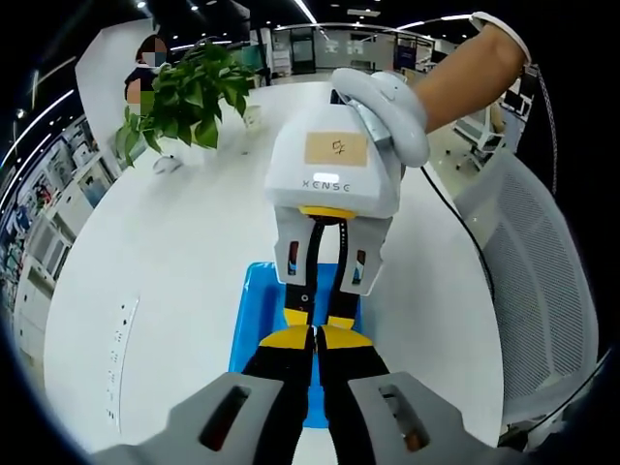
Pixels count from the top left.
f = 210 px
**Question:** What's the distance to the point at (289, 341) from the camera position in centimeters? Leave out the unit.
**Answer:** 8.8

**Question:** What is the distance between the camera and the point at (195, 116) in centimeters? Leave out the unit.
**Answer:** 35.4

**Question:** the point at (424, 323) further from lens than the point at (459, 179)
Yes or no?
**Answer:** No

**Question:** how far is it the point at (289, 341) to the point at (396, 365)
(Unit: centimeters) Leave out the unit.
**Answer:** 17.4

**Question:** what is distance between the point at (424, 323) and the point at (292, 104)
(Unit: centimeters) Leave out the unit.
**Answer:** 94.6

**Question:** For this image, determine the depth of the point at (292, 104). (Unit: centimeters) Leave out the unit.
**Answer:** 79.9

